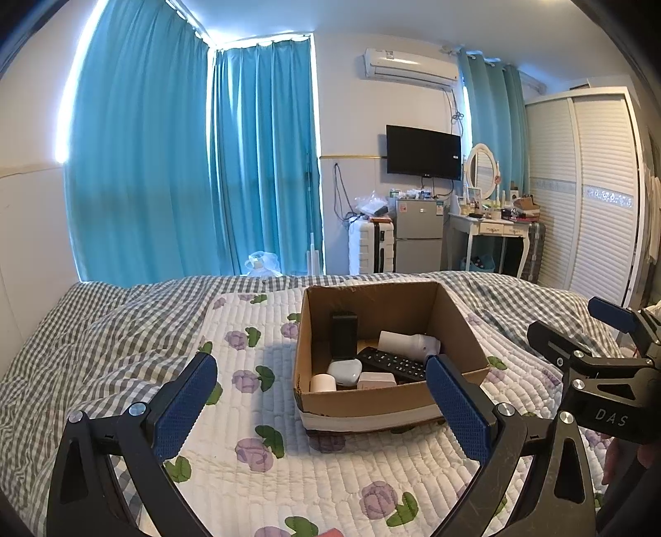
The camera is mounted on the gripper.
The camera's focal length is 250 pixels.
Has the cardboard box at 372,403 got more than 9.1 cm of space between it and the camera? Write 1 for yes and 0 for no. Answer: 1
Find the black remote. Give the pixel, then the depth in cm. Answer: 393,364, 34.7 cm
